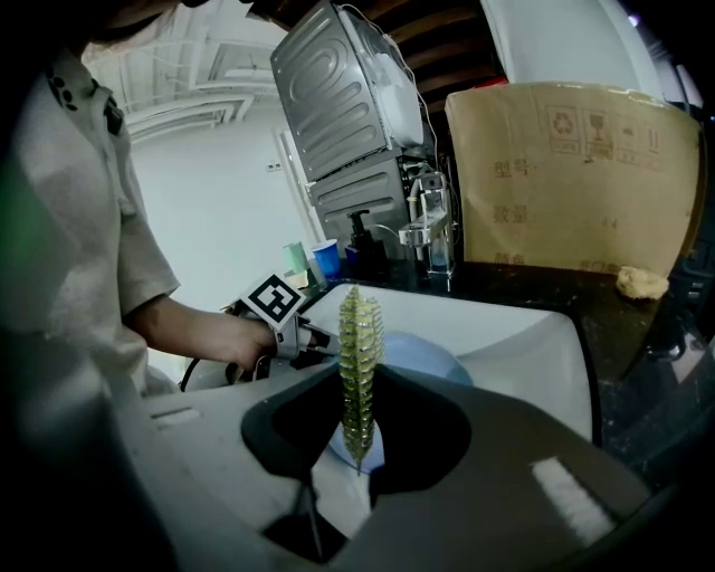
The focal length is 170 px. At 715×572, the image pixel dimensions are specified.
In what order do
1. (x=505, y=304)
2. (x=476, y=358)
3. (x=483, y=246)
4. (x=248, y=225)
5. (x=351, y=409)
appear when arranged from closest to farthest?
(x=351, y=409)
(x=505, y=304)
(x=476, y=358)
(x=483, y=246)
(x=248, y=225)

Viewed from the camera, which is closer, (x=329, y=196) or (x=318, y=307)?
(x=318, y=307)

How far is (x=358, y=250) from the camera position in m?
0.347

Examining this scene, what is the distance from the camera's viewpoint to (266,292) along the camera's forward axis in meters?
0.201

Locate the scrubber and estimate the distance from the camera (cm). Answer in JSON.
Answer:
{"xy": [360, 370], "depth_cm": 8.7}

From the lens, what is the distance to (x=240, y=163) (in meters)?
1.548

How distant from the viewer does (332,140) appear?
571 mm

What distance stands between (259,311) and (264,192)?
7.581 ft

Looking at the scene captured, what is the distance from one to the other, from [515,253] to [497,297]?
4.59 inches

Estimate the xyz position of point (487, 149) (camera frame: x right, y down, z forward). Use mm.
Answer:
(193, -201, 181)

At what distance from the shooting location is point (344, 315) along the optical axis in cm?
9.5

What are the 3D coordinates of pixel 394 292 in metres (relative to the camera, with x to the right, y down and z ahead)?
(0.067, 0.022, 0.328)

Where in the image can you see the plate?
[430,359]

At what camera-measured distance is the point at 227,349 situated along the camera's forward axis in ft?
0.546

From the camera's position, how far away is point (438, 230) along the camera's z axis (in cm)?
20.7

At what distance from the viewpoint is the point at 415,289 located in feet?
0.949

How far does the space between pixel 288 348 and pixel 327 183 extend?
74.9cm

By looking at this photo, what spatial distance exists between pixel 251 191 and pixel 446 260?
7.665 ft
